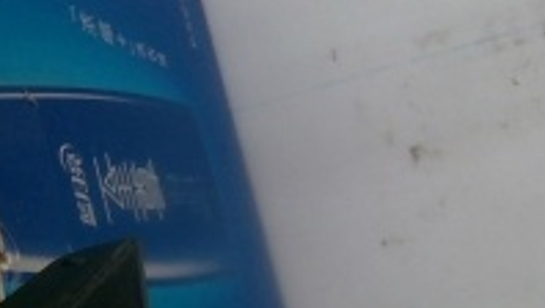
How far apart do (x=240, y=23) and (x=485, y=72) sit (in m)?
0.12

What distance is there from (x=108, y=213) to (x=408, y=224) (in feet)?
0.47

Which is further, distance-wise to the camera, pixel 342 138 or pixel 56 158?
pixel 342 138

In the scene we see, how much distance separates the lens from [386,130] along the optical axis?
10.61 inches

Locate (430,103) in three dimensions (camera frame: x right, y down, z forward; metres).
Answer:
(0.071, -0.023, 0.264)

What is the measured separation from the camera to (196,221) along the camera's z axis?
22.0 centimetres

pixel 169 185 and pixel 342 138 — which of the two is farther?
pixel 342 138

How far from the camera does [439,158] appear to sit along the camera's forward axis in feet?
0.86

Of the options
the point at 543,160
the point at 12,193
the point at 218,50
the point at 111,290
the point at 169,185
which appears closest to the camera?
the point at 111,290

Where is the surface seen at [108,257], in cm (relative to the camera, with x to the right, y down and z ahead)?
(-2.3, 1.5, 9.0)

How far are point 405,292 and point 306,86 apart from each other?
0.346 feet

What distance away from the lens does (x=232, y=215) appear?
0.830 ft

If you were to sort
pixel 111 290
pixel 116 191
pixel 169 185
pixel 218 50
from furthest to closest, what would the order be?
1. pixel 218 50
2. pixel 169 185
3. pixel 116 191
4. pixel 111 290

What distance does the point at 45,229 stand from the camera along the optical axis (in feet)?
0.47

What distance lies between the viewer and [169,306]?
0.607 feet

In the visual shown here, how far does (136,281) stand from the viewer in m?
0.09

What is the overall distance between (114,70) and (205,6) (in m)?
0.12

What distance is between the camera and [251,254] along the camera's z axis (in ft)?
0.86

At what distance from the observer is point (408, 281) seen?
0.861ft

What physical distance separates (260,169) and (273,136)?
0.02 metres

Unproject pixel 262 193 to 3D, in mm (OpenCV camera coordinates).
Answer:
(-4, 19, 287)

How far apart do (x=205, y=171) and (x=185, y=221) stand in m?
0.03

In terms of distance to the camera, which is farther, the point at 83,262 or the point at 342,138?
the point at 342,138
